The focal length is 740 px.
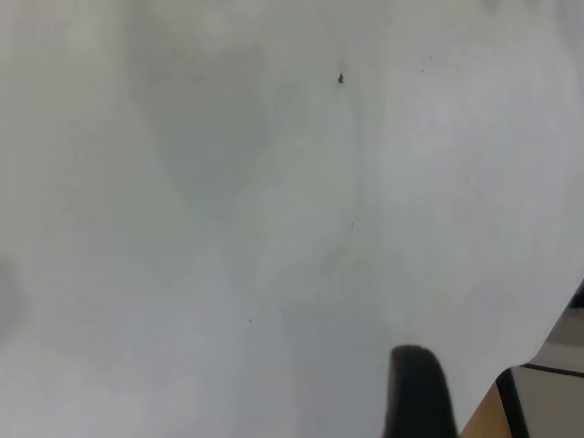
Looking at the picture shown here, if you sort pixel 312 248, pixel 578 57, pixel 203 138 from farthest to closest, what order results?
pixel 578 57, pixel 312 248, pixel 203 138

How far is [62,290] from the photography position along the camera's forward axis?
25.5 cm

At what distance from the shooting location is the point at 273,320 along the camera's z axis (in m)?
0.335

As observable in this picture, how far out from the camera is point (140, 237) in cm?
28.0

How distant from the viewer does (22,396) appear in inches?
9.67

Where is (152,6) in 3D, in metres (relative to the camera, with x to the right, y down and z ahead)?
(-0.052, -0.080, 0.283)

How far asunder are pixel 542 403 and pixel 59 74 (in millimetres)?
2015

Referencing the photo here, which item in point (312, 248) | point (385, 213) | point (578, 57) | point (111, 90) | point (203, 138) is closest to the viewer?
point (111, 90)

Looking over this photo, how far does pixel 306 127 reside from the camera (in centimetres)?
35.1

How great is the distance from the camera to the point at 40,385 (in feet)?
0.820

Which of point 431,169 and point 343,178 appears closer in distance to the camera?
point 343,178

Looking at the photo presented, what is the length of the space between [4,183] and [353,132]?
18.8 centimetres

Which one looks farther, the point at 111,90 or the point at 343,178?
the point at 343,178

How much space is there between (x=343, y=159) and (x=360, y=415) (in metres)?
0.135

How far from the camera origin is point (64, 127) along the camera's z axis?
0.256 m

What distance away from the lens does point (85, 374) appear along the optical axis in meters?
0.263

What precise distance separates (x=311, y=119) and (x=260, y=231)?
6.3 cm

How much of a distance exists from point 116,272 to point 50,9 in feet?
0.307

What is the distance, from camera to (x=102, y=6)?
0.267 m

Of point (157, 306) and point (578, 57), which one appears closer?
point (157, 306)

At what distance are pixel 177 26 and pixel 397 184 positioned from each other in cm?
16.5

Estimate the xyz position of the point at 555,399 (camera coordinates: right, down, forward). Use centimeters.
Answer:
(71.2, 49.0, 200.0)

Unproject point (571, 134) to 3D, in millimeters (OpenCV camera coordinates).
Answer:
(223, -67, 595)
